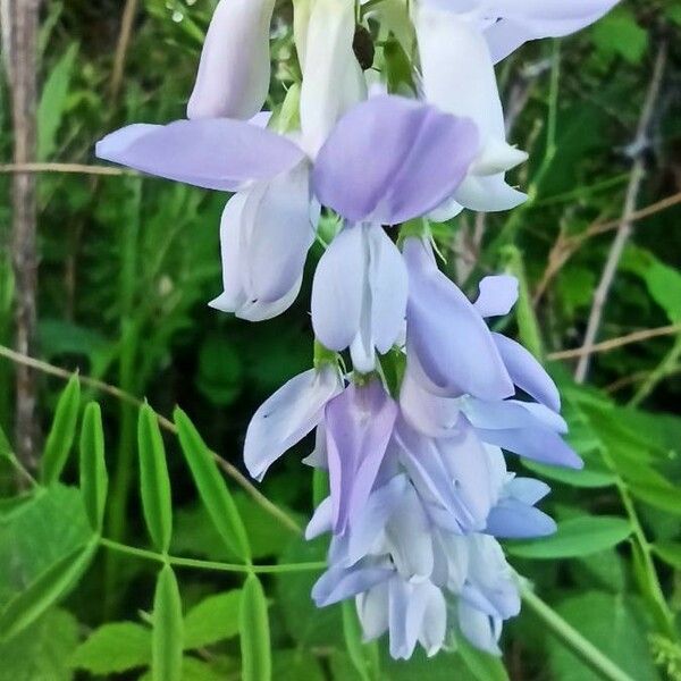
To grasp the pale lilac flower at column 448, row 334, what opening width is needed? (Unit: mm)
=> about 7 mm
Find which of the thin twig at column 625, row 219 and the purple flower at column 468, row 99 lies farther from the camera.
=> the thin twig
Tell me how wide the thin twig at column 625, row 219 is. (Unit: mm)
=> about 2 mm
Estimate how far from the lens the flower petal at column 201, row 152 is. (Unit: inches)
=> about 4.5 in
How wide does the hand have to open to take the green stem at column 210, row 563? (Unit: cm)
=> about 0.1 cm
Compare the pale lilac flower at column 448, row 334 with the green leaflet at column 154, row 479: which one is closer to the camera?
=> the pale lilac flower
